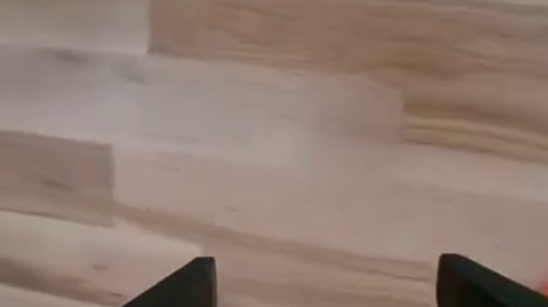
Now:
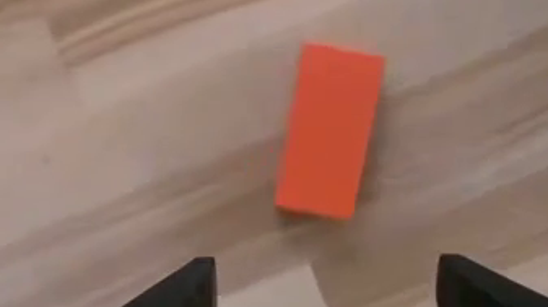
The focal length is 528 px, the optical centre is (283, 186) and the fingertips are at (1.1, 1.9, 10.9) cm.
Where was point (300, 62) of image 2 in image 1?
out of view
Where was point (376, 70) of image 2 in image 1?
out of view
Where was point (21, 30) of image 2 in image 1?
[382, 92]
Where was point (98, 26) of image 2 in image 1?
[444, 123]
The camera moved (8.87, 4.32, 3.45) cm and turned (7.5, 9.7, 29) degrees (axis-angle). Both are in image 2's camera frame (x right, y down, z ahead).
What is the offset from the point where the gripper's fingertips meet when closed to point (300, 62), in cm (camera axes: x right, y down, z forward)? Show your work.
Match in image 1: out of view, so can't triangulate
Depth by eye ≈ 18.7 cm
Right of the camera = (x - centre x) × depth / focal length = (300 - 283) × 18.7 / 528 = 0.6 cm
Down from the camera = (y - centre y) × depth / focal length = (62 - 186) × 18.7 / 528 = -4.4 cm
Offset = (right, down, depth) - fingertips = (0.6, -4.4, 18.7) - (1.1, 1.9, 10.9) = (-0.5, -6.3, 7.8) cm
Is that point where the fingertips would close? no
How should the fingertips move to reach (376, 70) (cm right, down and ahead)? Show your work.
Match in image 1: out of view, so can't triangulate
Depth by eye ≈ 18.7 cm
Right of the camera = (x - centre x) × depth / focal length = (376 - 283) × 18.7 / 528 = 3.3 cm
Down from the camera = (y - centre y) × depth / focal length = (70 - 186) × 18.7 / 528 = -4.1 cm
Offset = (right, down, depth) - fingertips = (3.3, -4.1, 18.7) - (1.1, 1.9, 10.9) = (2.2, -6.0, 7.8) cm
Is that point where the fingertips would close? no
